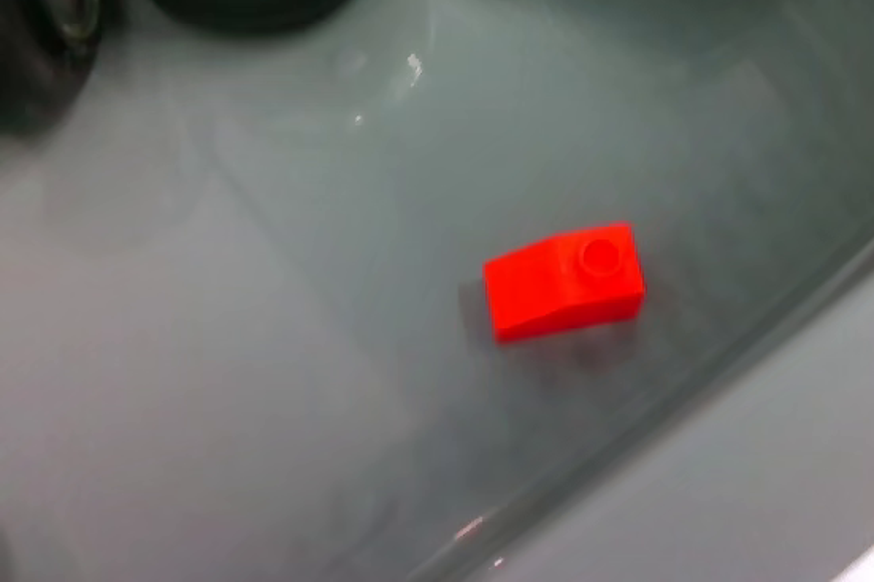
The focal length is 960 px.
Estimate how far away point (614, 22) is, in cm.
24.1
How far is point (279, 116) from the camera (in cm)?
23.5
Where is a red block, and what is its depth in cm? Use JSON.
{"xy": [563, 281], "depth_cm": 19.3}
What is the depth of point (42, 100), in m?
0.216
